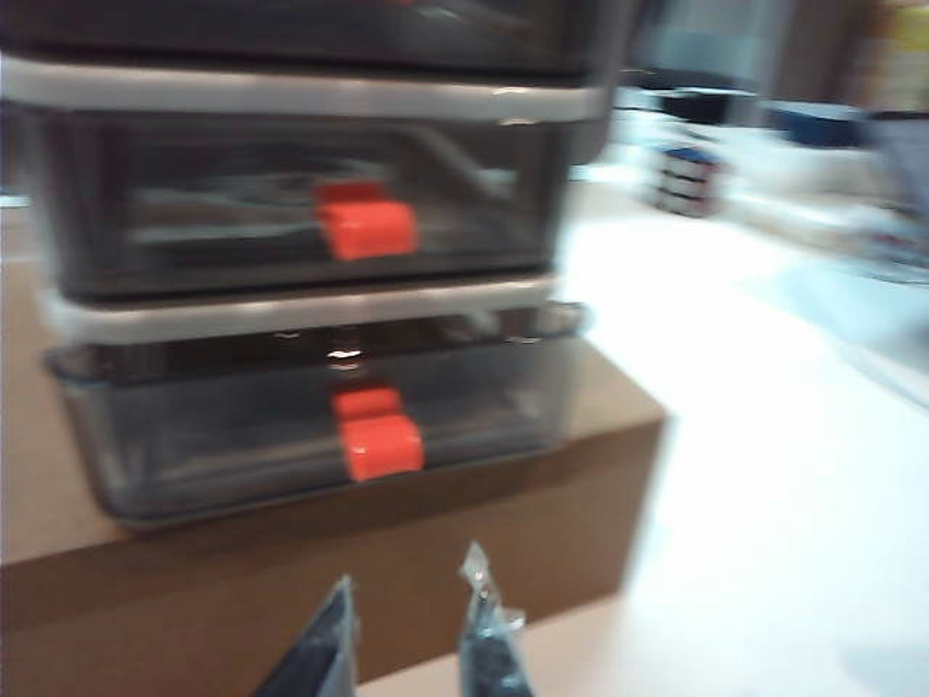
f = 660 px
Which way should I jog the tool to line it up with the drawer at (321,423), left or right? Tell me briefly.

Looks like left.

With 4.8 cm more along my pointing direction, would I still be short of the drawer?

yep

